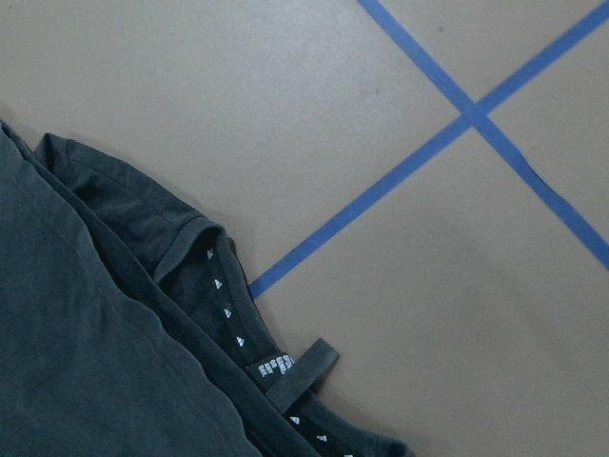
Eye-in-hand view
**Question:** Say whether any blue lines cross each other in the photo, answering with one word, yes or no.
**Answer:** Yes

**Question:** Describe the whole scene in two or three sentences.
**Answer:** A dark, bluish-grey piece of cloth, which looks like a garment, lies folded across the lower left of the view. Part of it is turned over, showing a band with small white marks and a short strap or loop. The rest of the view is a plain, pale surface crossed by blue lines.

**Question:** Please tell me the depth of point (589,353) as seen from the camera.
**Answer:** 0.240 metres.

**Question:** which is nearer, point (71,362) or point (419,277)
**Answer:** Point (419,277).

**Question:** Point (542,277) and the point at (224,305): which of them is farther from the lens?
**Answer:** The point at (224,305).

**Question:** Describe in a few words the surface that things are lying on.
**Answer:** A plain beige or greyish surface with blue lines

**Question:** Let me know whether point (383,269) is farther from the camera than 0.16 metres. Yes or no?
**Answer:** Yes.

